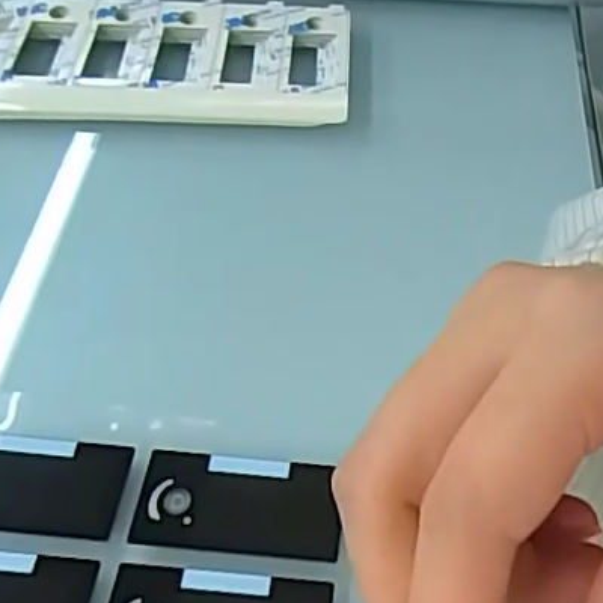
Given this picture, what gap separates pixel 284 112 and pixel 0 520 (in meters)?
0.181

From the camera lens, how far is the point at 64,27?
37.9 centimetres

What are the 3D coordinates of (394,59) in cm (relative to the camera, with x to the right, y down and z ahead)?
(4.7, -12.2, 41.1)

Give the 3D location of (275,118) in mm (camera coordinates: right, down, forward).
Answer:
(-11, -77, 349)

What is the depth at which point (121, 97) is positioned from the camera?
0.351 m

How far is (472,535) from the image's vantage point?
5.99 inches

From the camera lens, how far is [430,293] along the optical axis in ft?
1.571

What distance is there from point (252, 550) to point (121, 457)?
0.163 ft

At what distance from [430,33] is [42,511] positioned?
0.272m

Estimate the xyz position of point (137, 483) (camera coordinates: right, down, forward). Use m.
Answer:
(-0.047, 0.052, 0.272)

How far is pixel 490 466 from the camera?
154 mm

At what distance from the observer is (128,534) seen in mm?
263

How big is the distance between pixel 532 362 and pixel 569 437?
0.57 inches

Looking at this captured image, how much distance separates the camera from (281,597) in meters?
0.252

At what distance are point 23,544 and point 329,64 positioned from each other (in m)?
0.219

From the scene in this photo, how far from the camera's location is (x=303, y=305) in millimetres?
468

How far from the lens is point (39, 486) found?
27.2 centimetres

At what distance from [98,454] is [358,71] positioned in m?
0.227
